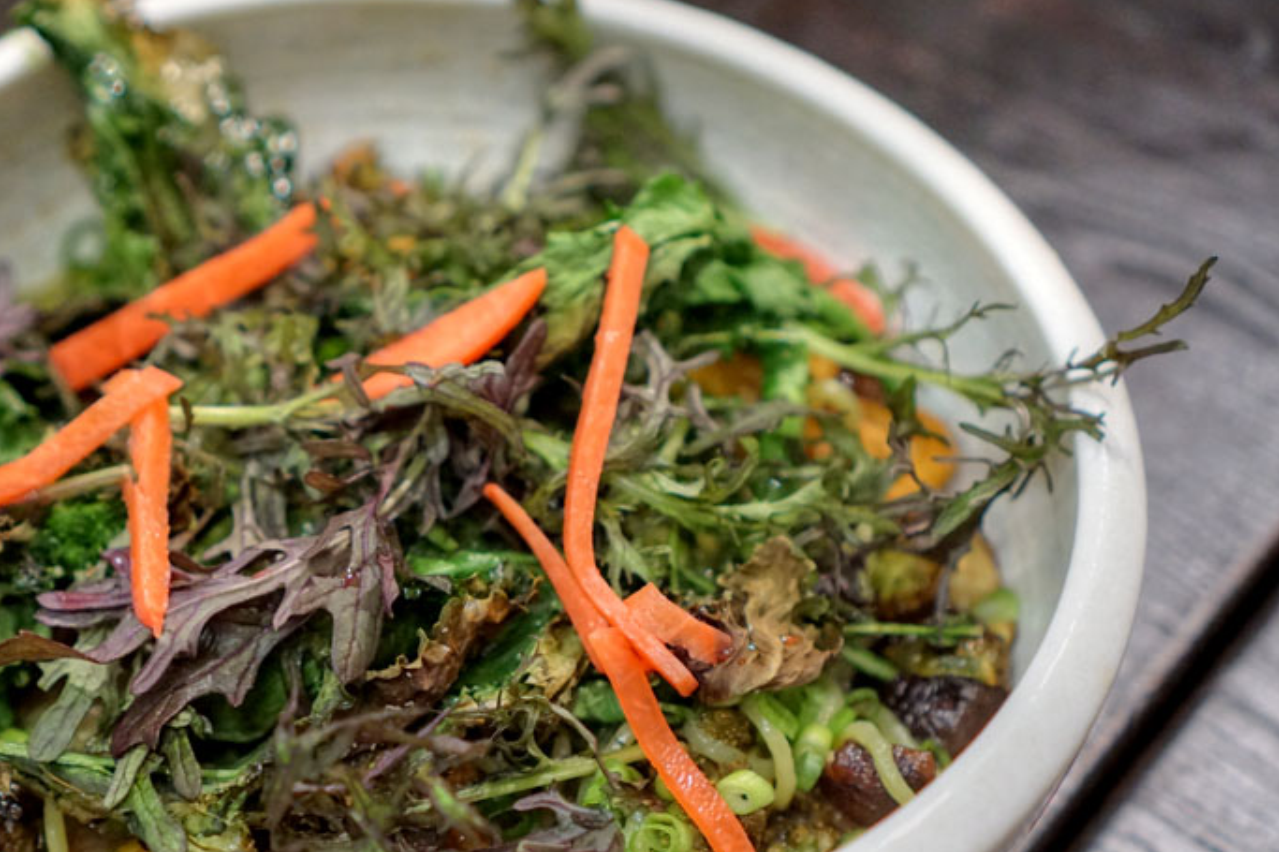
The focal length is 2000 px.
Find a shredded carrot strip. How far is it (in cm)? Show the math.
Location: (598, 440)
Opposite edges: (620, 227), (676, 691)
Apparent span = sqrt((676 - 620)^2 + (691 - 227)^2) = 467 px
Real span ≈ 6.2 cm
Depth = focal length * real span / apparent span = 2000 * 6.2 / 467 = 26.6 cm
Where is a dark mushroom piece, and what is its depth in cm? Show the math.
Location: (944, 706)
Opposite edges: (882, 699), (995, 712)
Apparent span = sqrt((995 - 882)^2 + (712 - 699)^2) = 114 px
Real span ≈ 1.6 cm
Depth = focal length * real span / apparent span = 2000 * 1.6 / 114 = 28.1 cm
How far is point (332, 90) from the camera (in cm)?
35.5
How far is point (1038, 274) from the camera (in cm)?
29.2
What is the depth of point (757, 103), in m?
0.336
